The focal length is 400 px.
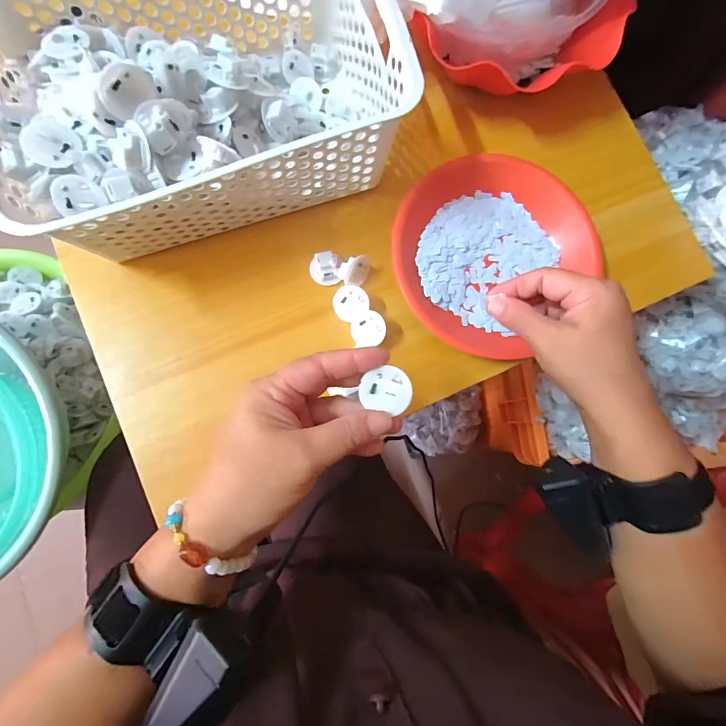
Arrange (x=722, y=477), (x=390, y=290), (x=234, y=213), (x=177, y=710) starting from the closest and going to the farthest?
(x=177, y=710) → (x=234, y=213) → (x=390, y=290) → (x=722, y=477)

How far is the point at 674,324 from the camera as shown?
1.709ft

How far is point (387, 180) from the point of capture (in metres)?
0.394

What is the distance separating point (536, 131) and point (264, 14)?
0.293m

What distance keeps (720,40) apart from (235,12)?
84.8cm

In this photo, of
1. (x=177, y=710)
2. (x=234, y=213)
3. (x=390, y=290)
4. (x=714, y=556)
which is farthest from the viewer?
(x=390, y=290)

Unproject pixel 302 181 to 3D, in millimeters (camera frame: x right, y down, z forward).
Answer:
(-50, -150, 331)

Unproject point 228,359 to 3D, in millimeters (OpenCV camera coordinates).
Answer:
(-123, -3, 365)

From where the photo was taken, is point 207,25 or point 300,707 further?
point 207,25

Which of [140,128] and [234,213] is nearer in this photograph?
[140,128]

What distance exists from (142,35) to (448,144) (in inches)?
11.06

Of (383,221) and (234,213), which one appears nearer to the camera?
(234,213)

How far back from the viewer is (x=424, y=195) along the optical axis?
1.242 ft

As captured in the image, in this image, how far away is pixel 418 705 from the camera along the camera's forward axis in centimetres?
19.3

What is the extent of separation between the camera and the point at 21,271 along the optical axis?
49.7 centimetres

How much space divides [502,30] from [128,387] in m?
0.441

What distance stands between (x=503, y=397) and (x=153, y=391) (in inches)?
22.53

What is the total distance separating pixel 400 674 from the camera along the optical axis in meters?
0.214

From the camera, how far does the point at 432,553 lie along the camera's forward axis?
0.408 metres

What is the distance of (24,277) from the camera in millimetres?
498

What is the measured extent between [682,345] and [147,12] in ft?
2.228

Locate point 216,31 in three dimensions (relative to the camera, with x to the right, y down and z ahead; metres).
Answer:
(-0.133, -0.301, 0.363)

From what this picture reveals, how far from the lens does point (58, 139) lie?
261 mm
